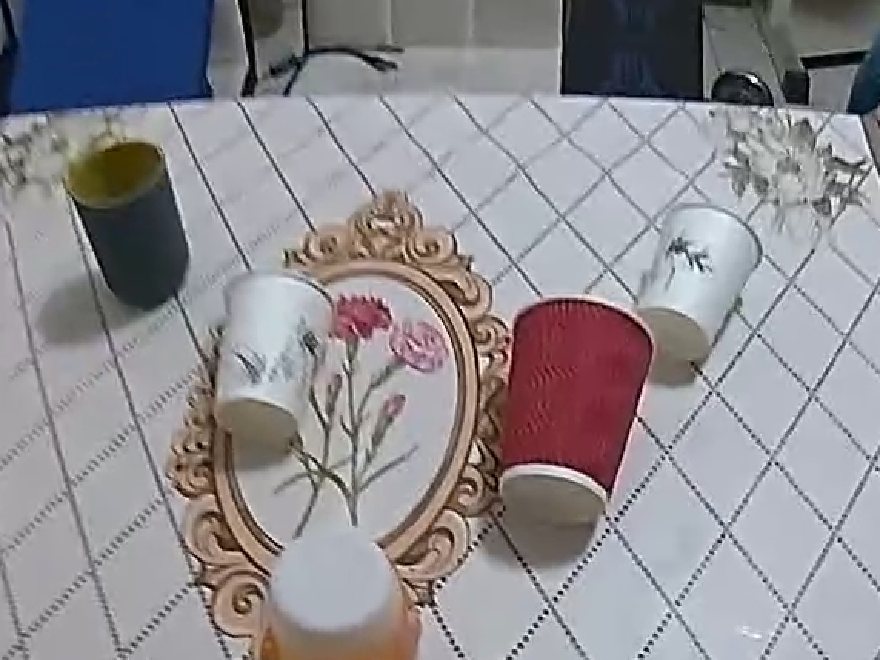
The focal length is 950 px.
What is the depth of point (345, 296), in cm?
66.4
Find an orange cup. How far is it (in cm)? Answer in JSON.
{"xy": [334, 625], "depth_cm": 41.7}
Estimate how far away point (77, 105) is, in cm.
115.7
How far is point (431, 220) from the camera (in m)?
0.713
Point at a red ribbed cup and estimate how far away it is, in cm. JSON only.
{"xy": [573, 410], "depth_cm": 52.6}
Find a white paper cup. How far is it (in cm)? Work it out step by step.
Pixel: (265, 356)
Edges: (257, 452), (284, 271)
Span in pixels = √((284 − 257)² + (452 − 271)²) = 183 px
Real span ≈ 11.4 cm
Depth = focal length × real span / span in pixels = 950 × 11.4 / 183 = 59.2 cm
